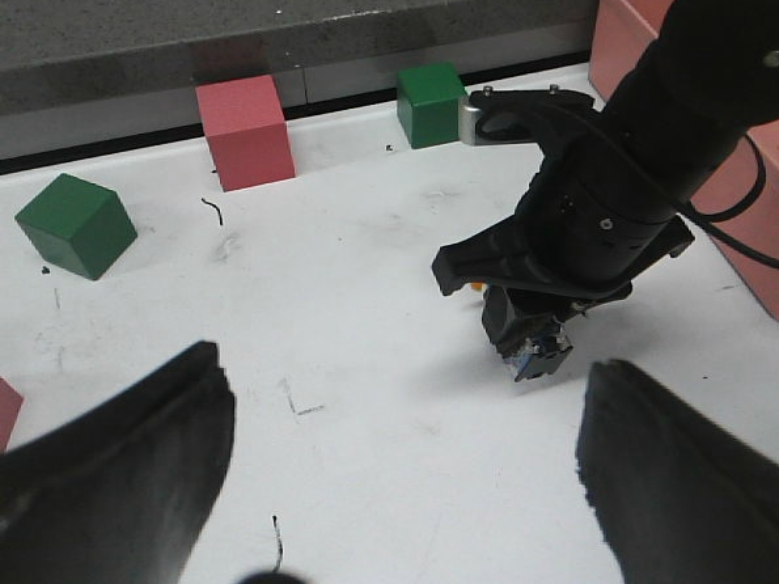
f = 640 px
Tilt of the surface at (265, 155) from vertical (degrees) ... 2 deg
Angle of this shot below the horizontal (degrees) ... 55 deg
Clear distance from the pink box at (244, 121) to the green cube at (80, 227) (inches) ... 2.8 inches
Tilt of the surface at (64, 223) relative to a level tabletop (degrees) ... 3 deg
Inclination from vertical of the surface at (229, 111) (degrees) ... 89 deg
